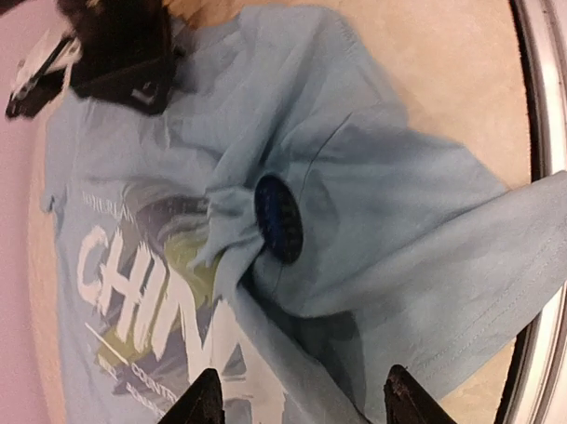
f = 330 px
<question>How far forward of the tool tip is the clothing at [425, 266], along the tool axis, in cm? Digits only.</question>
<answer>6.9</answer>
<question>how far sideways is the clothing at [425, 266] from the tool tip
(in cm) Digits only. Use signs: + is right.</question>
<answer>6.3</answer>
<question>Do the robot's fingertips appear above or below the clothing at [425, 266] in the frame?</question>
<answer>below</answer>
